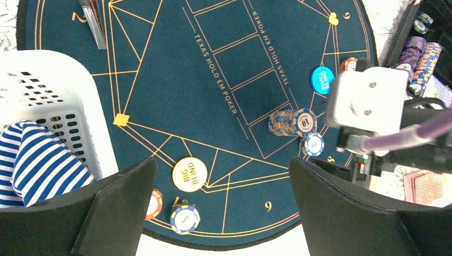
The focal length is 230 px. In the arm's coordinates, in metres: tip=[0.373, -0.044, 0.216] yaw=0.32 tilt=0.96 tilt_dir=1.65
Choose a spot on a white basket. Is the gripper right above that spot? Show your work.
White basket: at (49, 95)
Where the gripper would land: (181, 148)
Error right in the picture ≈ -0.152 m
Error up in the picture ≈ 0.060 m
Picture right, in the arm's axes = (cos(yaw), sin(yaw)) = (cos(0.32), sin(0.32)) = (0.949, 0.315)
Picture up, in the arm's axes = (-sin(yaw), cos(yaw)) = (-0.315, 0.949)
Move = error right · picture right + error up · picture up = -0.152 · (0.949, 0.315) + 0.060 · (-0.315, 0.949) = (-0.163, 0.009) m
Goal = tip + move = (0.373, -0.044) + (-0.163, 0.009) = (0.210, -0.035) m
Length of the move = √((-0.163)² + 0.009²) = 0.163 m
Lined up (within 0.02 m)? 0.163 ≥ 0.02, so no
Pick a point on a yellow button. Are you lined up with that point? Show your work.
Yellow button: at (190, 169)
Where the gripper would land: (181, 148)
Error right in the picture ≈ 0.013 m
Error up in the picture ≈ -0.031 m
Picture right, in the arm's axes = (cos(yaw), sin(yaw)) = (cos(0.32), sin(0.32)) = (0.949, 0.315)
Picture up, in the arm's axes = (-sin(yaw), cos(yaw)) = (-0.315, 0.949)
Move = error right · picture right + error up · picture up = 0.013 · (0.949, 0.315) + (-0.031) · (-0.315, 0.949) = (0.022, -0.025) m
Goal = tip + move = (0.373, -0.044) + (0.022, -0.025) = (0.395, -0.069) m
Length of the move = √(0.022² + (-0.025)²) = 0.033 m
Lined up (within 0.02 m)? 0.033 ≥ 0.02, so no
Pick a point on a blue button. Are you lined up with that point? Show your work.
Blue button: at (322, 77)
Where the gripper would land: (181, 148)
Error right in the picture ≈ 0.248 m
Error up in the picture ≈ 0.128 m
Picture right, in the arm's axes = (cos(yaw), sin(yaw)) = (cos(0.32), sin(0.32)) = (0.949, 0.315)
Picture up, in the arm's axes = (-sin(yaw), cos(yaw)) = (-0.315, 0.949)
Move = error right · picture right + error up · picture up = 0.248 · (0.949, 0.315) + 0.128 · (-0.315, 0.949) = (0.195, 0.200) m
Goal = tip + move = (0.373, -0.044) + (0.195, 0.200) = (0.568, 0.156) m
Length of the move = √(0.195² + 0.200²) = 0.279 m
Lined up (within 0.02 m)? 0.279 ≥ 0.02, so no
